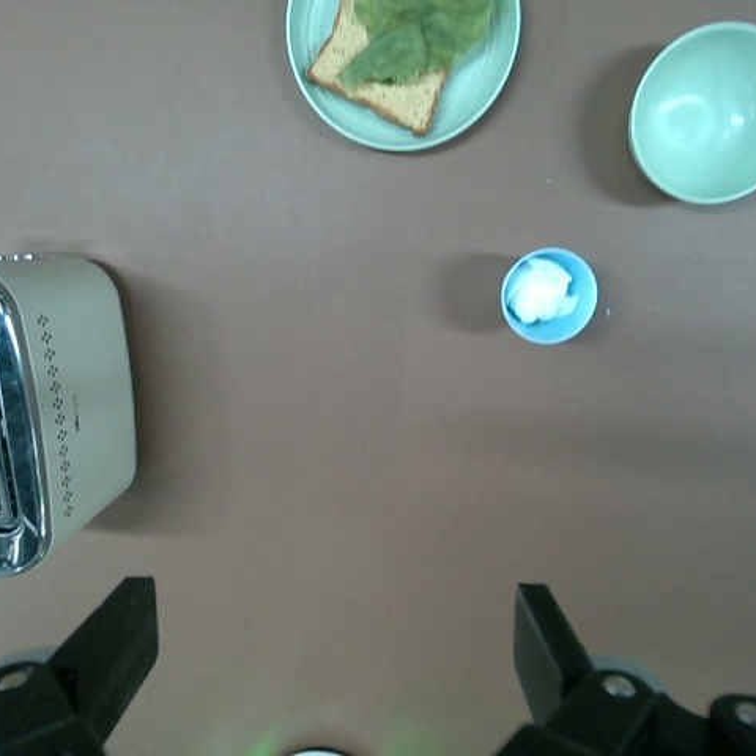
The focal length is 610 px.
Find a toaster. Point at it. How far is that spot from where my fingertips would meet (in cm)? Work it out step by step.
Where the fingertips would meet: at (336, 615), depth ≈ 16.4 cm
Toaster: at (11, 342), depth ≈ 44.8 cm
Forward = object depth − fingertip depth = 44.8 − 16.4 = 28.4 cm
Right of the fingertips ≈ -25.9 cm
Down from the fingertips ≈ -9.3 cm
Total distance = √(forward² + right² + down²) = √(28.4² + (-25.9)² + (-9.3)²) = 39.5 cm
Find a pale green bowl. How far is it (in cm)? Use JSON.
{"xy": [722, 98], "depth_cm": 51.7}
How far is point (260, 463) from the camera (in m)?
0.640
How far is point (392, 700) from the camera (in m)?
0.691
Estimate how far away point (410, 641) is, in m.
0.672
